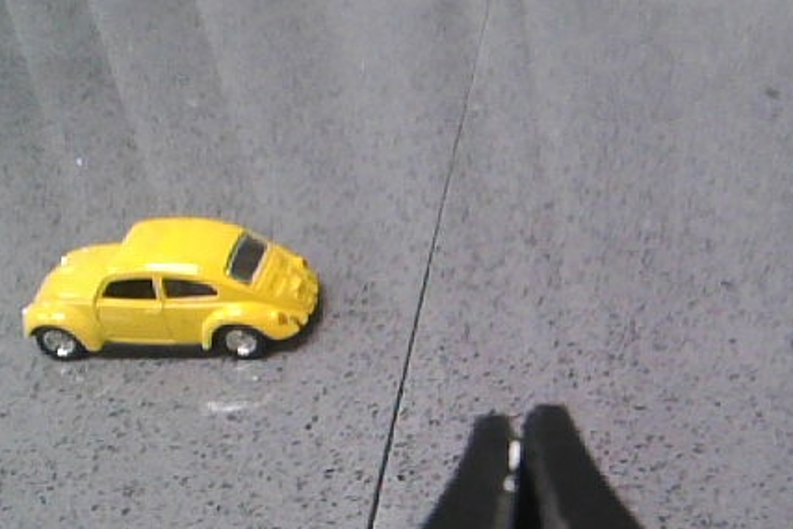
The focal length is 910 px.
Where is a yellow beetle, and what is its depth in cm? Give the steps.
Pixel: (188, 281)
Endpoints: (39, 289), (318, 286)
Size in the image = √((318 − 39)² + (289 − 286)²) = 279 px
Physical size ≈ 10.1 cm
Depth = focal length × physical size / size in the image = 910 × 10.1 / 279 = 32.9 cm
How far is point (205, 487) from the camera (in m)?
0.29
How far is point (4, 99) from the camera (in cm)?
52.6
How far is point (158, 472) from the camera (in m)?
0.30
